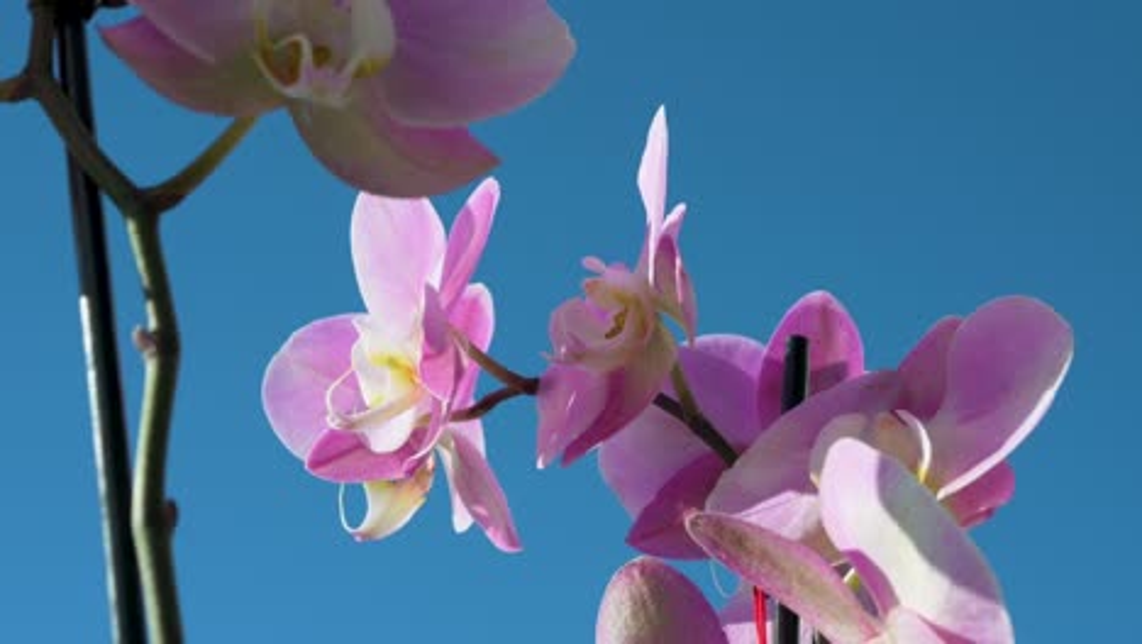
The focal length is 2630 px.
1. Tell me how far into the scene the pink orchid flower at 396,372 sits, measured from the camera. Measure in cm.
56.8 centimeters.
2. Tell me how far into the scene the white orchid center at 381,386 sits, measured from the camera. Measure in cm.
57.4 centimeters.
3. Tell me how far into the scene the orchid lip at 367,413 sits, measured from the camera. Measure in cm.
56.6 centimeters.
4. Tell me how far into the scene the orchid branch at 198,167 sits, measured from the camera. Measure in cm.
46.7 centimeters.
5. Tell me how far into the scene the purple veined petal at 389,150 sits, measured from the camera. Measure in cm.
50.4 centimeters.
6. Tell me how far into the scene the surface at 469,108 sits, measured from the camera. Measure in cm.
51.1 centimeters.
